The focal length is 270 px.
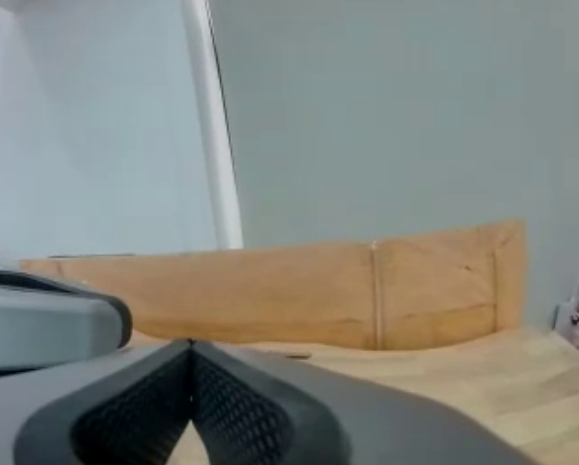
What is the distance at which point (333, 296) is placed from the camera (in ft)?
2.439

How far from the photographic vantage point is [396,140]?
906 mm

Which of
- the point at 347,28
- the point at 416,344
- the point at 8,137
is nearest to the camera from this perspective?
the point at 416,344

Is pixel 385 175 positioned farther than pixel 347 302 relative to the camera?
Yes

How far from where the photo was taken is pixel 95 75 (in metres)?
0.884

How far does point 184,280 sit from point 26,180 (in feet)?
3.955

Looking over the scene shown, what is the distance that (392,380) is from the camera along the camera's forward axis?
1.854ft

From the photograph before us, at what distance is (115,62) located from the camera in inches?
33.94

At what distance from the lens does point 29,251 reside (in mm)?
1079

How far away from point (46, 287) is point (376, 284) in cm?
72.2

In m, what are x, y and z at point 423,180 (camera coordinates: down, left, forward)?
(-0.162, -0.450, 0.915)

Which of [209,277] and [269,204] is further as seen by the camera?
[269,204]

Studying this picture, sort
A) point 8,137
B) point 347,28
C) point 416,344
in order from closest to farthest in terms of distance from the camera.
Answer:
1. point 416,344
2. point 347,28
3. point 8,137

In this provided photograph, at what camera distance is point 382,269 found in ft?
2.366

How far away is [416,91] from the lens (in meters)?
0.875

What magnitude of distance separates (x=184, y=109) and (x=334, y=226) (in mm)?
649

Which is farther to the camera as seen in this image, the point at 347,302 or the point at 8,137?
the point at 8,137

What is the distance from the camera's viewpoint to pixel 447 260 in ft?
2.295

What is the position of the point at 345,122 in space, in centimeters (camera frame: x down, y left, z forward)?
(-36.4, -20.2, 91.5)

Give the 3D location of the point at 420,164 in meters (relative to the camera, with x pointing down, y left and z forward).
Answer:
(-0.215, -0.439, 0.909)

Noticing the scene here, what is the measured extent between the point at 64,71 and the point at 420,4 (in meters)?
1.591

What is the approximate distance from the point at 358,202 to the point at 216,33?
2.790ft

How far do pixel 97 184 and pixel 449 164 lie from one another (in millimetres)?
1334
